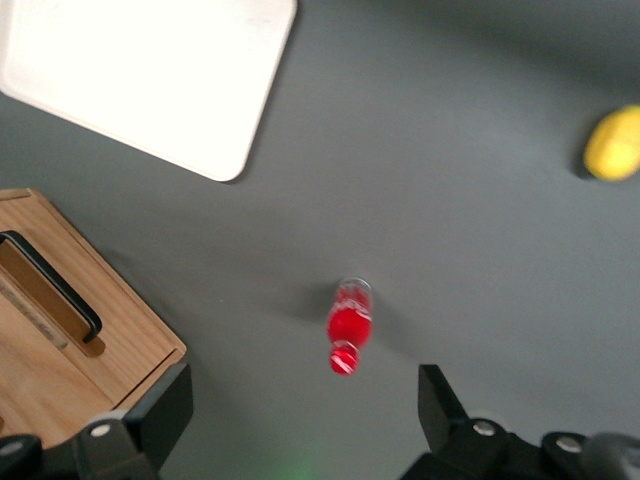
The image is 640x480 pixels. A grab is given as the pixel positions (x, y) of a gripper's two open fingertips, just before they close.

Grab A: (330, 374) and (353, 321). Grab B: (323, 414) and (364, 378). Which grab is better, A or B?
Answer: A

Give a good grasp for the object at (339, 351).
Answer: [[312, 338], [378, 341]]

